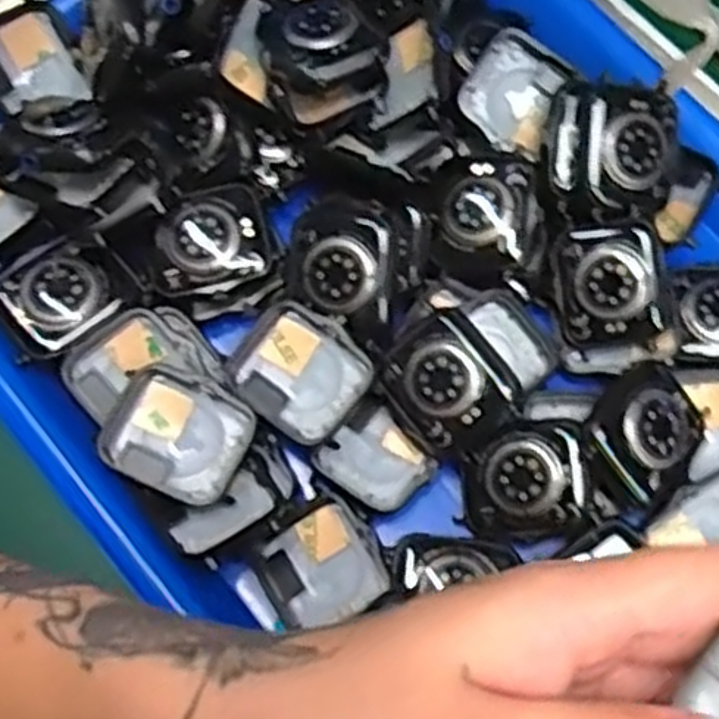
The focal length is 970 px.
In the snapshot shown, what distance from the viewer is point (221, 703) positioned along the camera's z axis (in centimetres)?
21.3

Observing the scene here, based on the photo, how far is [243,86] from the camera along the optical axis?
0.341m

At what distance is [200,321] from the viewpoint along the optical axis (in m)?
0.343

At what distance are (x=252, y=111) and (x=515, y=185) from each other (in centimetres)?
9.5

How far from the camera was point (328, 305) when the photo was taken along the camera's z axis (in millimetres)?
325

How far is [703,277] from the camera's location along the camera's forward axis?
33.1cm

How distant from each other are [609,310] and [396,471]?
0.296ft

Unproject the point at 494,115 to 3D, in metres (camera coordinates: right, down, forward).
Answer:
(0.049, -0.088, 0.346)

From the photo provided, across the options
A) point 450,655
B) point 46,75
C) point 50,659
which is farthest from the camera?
point 46,75

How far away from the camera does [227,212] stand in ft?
1.107

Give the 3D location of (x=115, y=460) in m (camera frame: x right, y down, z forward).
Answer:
(-0.076, 0.032, 0.311)

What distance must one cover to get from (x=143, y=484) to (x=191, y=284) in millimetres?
69

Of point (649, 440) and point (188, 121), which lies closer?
point (649, 440)

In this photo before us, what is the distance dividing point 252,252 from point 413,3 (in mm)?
102

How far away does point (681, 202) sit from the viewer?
0.332 meters

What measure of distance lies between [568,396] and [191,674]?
0.165m

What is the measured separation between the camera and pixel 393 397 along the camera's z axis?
12.46 inches

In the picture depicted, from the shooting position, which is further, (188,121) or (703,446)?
(188,121)

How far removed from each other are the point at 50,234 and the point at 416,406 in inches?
5.49

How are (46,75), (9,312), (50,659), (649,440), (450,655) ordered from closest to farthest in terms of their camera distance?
(450,655), (50,659), (649,440), (9,312), (46,75)

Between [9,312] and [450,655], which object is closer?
[450,655]

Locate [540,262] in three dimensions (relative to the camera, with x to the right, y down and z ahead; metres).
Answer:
(0.063, -0.034, 0.334)

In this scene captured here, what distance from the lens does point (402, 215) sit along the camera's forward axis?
32.7 cm
